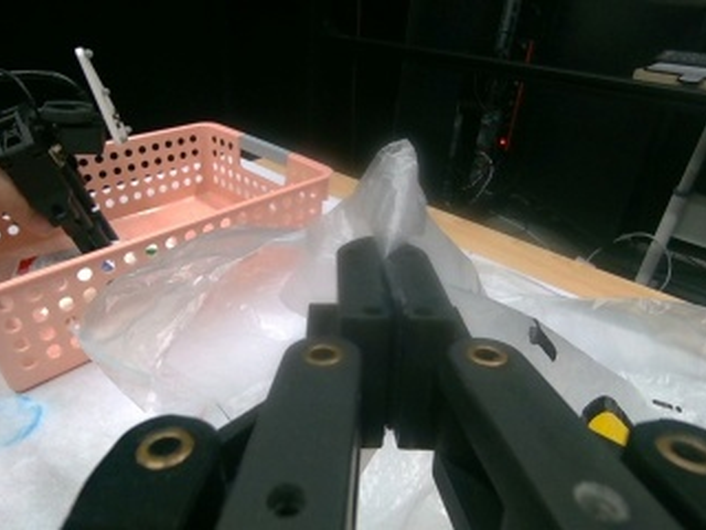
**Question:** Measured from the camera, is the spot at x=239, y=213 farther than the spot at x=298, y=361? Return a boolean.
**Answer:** True

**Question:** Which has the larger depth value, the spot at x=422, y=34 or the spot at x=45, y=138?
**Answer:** The spot at x=422, y=34.

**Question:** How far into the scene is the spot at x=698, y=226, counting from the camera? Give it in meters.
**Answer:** About 1.41 m.

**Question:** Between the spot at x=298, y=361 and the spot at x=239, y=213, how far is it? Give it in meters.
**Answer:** About 0.31 m.

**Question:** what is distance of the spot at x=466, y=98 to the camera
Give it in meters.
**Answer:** About 1.76 m.

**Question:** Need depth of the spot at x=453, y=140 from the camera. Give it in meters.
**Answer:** About 1.71 m.

